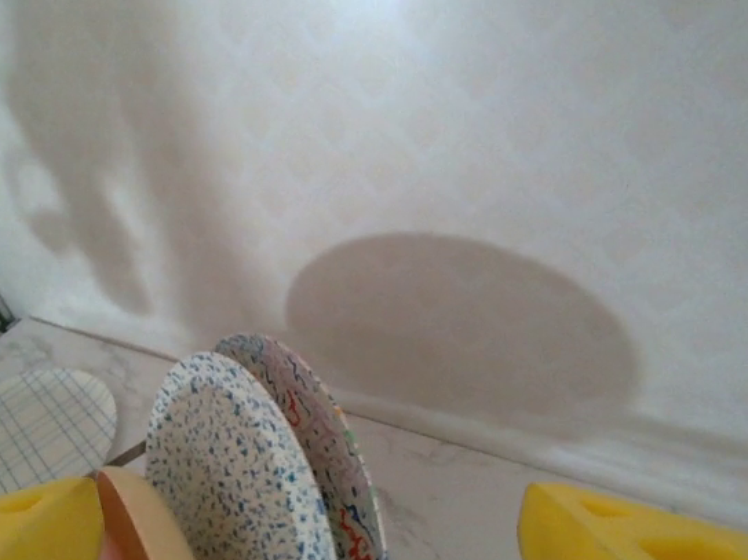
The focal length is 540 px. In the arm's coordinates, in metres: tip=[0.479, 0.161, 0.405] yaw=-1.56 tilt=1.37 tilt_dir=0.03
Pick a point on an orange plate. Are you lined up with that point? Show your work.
Orange plate: at (153, 553)
Where the gripper would land if lowered vertically: below the image
Offset right in the image: about -0.108 m
Offset up in the image: about 0.099 m
Image right, in the arm's axes = (cos(yaw), sin(yaw)) = (cos(-1.56), sin(-1.56)) = (0.011, -1.000)
Image up, in the arm's axes = (-sin(yaw), cos(yaw)) = (1.000, 0.011)
Move = offset right * image right + offset up * image up = -0.108 * (0.011, -1.000) + 0.099 * (1.000, 0.011) = (0.098, 0.109) m
New position = tip + move = (0.479, 0.161) + (0.098, 0.109) = (0.577, 0.270) m
Distance to move = sqrt(0.098^2 + 0.109^2) = 0.147 m
Lined up (within 0.02 m)? 0.147 >= 0.02, so no
